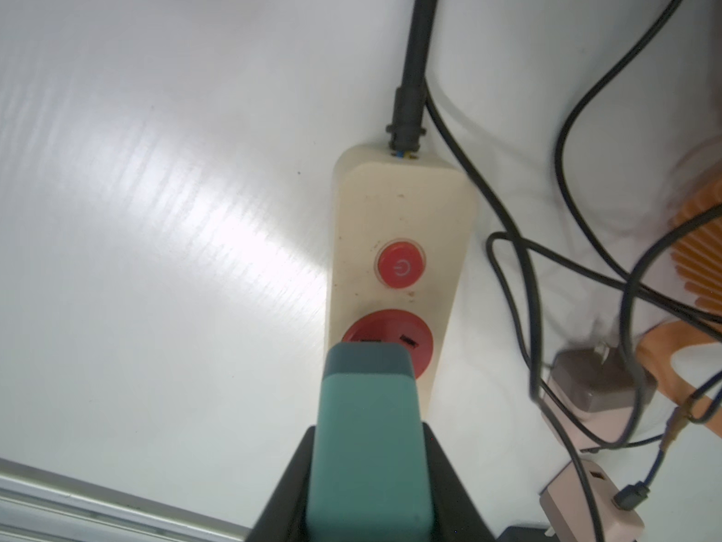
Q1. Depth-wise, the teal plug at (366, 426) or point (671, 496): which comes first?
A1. teal plug at (366, 426)

